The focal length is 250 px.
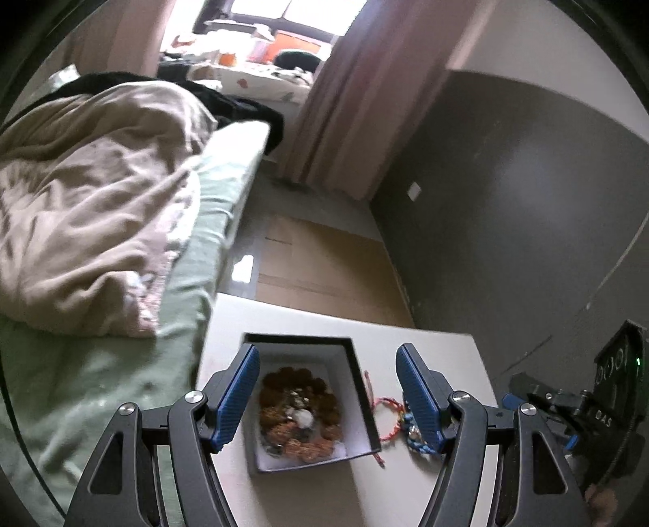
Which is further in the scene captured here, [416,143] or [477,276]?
[416,143]

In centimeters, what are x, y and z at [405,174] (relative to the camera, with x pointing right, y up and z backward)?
(47.2, 63.8, -134.2)

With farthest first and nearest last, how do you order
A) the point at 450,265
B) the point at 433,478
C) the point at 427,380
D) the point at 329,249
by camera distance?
the point at 329,249 > the point at 450,265 > the point at 433,478 > the point at 427,380

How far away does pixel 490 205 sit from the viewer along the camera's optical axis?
2.513 ft

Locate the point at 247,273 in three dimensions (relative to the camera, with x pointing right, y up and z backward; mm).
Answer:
(-301, 33, -918)

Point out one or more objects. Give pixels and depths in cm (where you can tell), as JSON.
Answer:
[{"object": "bed", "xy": [191, 284], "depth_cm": 28.3}, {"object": "dark grey wall", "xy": [527, 203], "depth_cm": 60.7}, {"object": "white table", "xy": [430, 349], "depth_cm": 35.3}, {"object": "crumpled beige duvet", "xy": [93, 203]}, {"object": "brown bead bracelet", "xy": [300, 410]}, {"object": "small black-walled box", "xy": [359, 385], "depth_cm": 21.3}]

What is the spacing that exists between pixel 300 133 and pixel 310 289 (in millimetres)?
923

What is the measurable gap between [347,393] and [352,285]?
0.882 meters

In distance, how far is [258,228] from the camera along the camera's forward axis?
3.672 feet

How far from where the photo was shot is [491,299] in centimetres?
71.6

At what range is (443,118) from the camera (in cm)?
105.0

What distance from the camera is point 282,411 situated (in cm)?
19.5

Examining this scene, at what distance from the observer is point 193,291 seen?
0.919 feet

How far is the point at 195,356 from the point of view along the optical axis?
0.241 meters

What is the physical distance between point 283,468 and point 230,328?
16.2 cm

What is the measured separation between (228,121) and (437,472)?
3.544 ft

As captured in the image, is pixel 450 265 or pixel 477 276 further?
pixel 450 265

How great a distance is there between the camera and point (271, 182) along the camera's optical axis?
1462 mm
